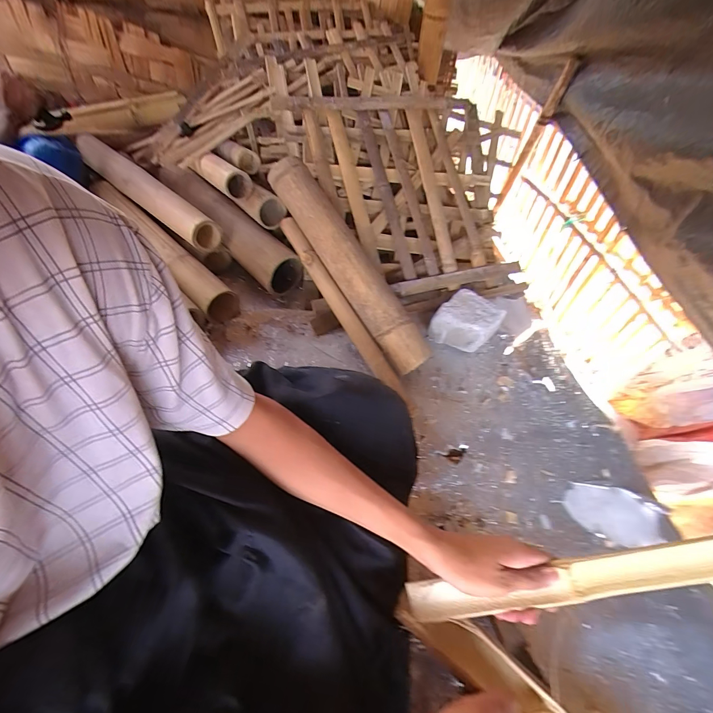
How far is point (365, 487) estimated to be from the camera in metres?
0.43

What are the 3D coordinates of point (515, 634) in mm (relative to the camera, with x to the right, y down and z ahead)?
(218, 382, 485)

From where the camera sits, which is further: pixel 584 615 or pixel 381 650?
pixel 584 615

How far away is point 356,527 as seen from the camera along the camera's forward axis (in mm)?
442

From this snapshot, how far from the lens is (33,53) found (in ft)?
3.50

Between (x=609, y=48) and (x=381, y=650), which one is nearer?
(x=381, y=650)

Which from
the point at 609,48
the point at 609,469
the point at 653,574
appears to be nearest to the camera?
the point at 653,574

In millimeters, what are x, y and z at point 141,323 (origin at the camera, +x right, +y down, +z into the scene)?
(-160, -24, 264)

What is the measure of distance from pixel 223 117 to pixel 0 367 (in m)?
0.92

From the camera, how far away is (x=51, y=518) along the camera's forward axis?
0.28m

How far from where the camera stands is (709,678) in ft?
1.57

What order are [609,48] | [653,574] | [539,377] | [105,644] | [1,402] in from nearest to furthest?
1. [1,402]
2. [105,644]
3. [653,574]
4. [539,377]
5. [609,48]

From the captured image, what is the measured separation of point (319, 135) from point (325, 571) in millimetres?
918

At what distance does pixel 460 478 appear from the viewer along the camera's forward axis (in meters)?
0.62

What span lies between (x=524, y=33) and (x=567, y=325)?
5.045 feet

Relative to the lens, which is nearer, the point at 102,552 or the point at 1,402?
the point at 1,402

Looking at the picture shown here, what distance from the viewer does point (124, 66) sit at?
1075mm

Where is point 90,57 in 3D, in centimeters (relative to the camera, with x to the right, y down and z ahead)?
(-79.8, -89.7, 106.0)

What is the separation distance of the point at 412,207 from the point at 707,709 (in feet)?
3.27

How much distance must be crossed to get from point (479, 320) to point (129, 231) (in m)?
0.66

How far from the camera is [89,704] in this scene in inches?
10.24

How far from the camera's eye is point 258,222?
0.83m

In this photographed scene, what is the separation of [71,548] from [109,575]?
40mm
